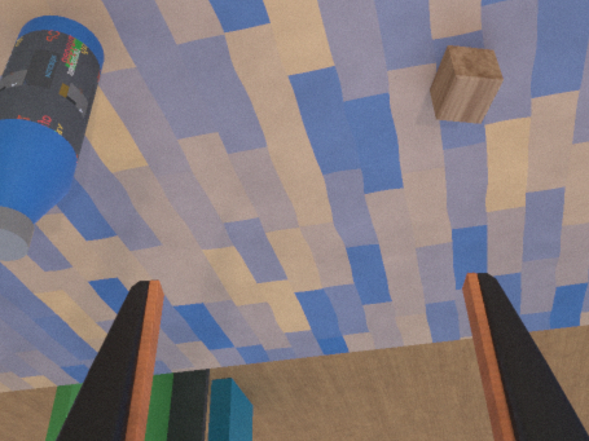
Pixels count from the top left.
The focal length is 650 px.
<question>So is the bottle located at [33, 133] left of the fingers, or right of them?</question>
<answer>The lateral correction needed for the bottle located at [33, 133] is to the left.</answer>
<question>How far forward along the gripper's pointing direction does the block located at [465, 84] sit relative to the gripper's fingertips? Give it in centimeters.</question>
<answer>Measured along the approach axis, the fingertips are short of the block located at [465, 84] by 25.3 centimeters.</answer>
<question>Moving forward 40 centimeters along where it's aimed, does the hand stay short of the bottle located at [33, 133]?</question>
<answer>No</answer>
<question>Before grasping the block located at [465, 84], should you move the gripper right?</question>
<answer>Yes</answer>
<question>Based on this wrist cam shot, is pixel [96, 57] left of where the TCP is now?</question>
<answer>Yes</answer>
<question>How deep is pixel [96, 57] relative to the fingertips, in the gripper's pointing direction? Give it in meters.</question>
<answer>In the gripper's forward direction, the gap from the tips to pixel [96, 57] measures 0.270 meters.</answer>
